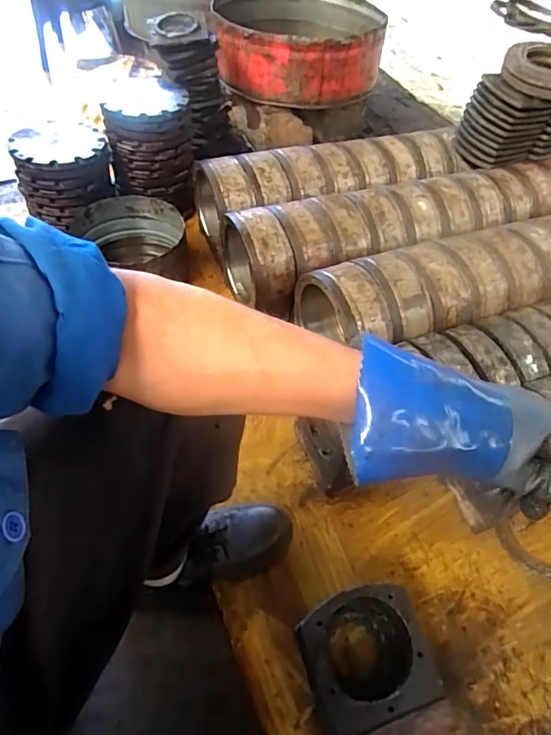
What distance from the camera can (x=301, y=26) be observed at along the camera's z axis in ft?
4.887

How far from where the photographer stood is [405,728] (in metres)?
0.618

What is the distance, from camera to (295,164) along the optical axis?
111.7cm

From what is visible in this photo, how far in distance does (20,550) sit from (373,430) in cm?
23.6

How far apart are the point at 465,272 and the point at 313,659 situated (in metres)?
0.701

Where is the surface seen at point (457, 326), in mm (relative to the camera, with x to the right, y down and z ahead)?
(349, -80, 917)

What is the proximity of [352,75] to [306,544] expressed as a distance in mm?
1268

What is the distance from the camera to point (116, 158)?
1153 millimetres

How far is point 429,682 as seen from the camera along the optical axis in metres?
0.647

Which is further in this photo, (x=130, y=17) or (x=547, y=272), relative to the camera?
(x=130, y=17)

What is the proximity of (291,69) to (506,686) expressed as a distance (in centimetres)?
142.0

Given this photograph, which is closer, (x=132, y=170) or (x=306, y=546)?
(x=306, y=546)

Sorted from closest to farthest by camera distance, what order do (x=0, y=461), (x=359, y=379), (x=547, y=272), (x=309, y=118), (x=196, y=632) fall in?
(x=0, y=461) → (x=359, y=379) → (x=196, y=632) → (x=547, y=272) → (x=309, y=118)

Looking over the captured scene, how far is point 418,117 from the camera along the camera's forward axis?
5.995ft

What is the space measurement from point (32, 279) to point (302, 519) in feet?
2.213

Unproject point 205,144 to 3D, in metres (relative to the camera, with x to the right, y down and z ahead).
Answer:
(-0.205, -0.663, 1.419)

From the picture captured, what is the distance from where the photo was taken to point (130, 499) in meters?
0.423

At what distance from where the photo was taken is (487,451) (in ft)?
1.159

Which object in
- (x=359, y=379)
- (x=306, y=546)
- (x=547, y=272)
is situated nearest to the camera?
(x=359, y=379)

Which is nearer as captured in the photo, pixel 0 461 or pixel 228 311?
pixel 0 461

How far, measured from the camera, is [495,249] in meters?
0.965

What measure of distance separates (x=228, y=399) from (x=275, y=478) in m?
0.557

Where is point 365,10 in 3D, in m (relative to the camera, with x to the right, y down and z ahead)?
(0.291, -1.150, 1.492)
